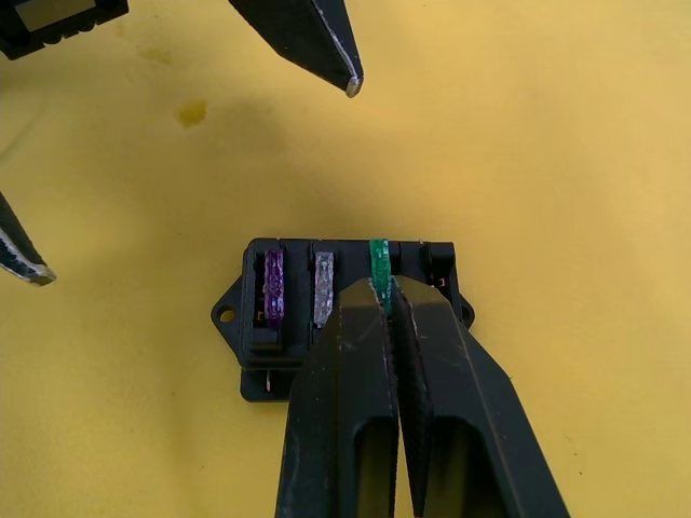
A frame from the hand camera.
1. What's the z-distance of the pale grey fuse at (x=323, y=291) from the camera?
12.4 cm
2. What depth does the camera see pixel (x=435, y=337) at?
7.1 cm
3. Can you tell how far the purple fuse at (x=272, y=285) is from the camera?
12.2 cm
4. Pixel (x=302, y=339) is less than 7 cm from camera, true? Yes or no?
no
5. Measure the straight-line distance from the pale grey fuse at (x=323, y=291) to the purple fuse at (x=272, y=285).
1.5 cm
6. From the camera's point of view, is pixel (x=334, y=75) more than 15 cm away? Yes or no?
no
